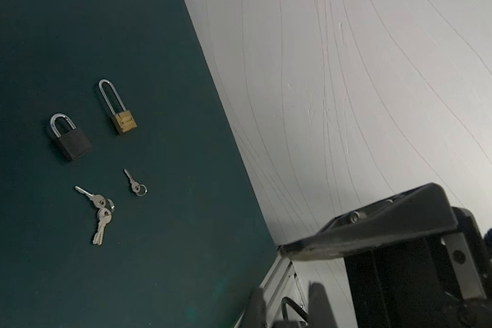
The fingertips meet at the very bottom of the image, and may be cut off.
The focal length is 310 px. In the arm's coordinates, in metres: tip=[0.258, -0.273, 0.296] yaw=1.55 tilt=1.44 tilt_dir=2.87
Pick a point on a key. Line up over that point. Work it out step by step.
Key: pixel (138, 188)
Spot straight below the gripper: left of the image
Error right in the image ≈ 0.126 m
Error up in the image ≈ 0.230 m
Image right, in the arm's axes = (cos(yaw), sin(yaw)) = (cos(1.55), sin(1.55)) = (0.021, 1.000)
Image up, in the arm's axes = (-sin(yaw), cos(yaw)) = (-1.000, 0.021)
Move = error right · image right + error up · image up = 0.126 · (0.021, 1.000) + 0.230 · (-1.000, 0.021) = (-0.227, 0.131) m
Target = tip + move = (0.258, -0.273) + (-0.227, 0.131) = (0.031, -0.142) m
Length of the move = √((-0.227)² + 0.131²) = 0.262 m
Lined up before the move (within 0.02 m)? 0.262 ≥ 0.02, so no
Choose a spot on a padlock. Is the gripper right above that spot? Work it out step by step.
Padlock: pixel (73, 144)
Spot straight below the gripper: left of the image
Error right in the image ≈ 0.024 m
Error up in the image ≈ 0.218 m
Image right, in the arm's axes = (cos(yaw), sin(yaw)) = (cos(1.55), sin(1.55)) = (0.021, 1.000)
Image up, in the arm's axes = (-sin(yaw), cos(yaw)) = (-1.000, 0.021)
Move = error right · image right + error up · image up = 0.024 · (0.021, 1.000) + 0.218 · (-1.000, 0.021) = (-0.217, 0.029) m
Target = tip + move = (0.258, -0.273) + (-0.217, 0.029) = (0.041, -0.244) m
Length of the move = √((-0.217)² + 0.029²) = 0.219 m
Lined up (within 0.02 m)? 0.219 ≥ 0.02, so no
